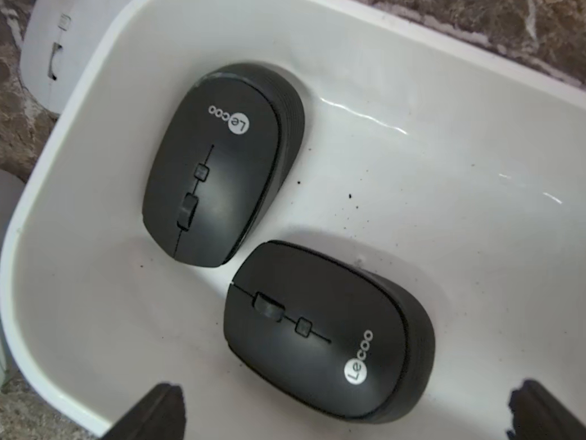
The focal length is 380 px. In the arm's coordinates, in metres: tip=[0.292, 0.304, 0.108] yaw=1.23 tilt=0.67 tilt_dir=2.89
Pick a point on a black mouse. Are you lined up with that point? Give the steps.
Black mouse: pixel (234, 136)
Going straight down, the gripper lands at: (353, 355)
Error right in the picture ≈ -0.054 m
Error up in the picture ≈ 0.087 m
Picture right, in the arm's axes = (cos(yaw), sin(yaw)) = (cos(1.23), sin(1.23)) = (0.334, 0.942)
Picture up, in the arm's axes = (-sin(yaw), cos(yaw)) = (-0.942, 0.334)
Move = error right × picture right + error up × picture up = -0.054 × (0.334, 0.942) + 0.087 × (-0.942, 0.334) = (-0.100, -0.022) m
New position = tip + move = (0.292, 0.304) + (-0.100, -0.022) = (0.192, 0.282) m
Length of the move = √((-0.100)² + (-0.022)²) = 0.102 m
Lined up (within 0.02 m)? 0.102 ≥ 0.02, so no
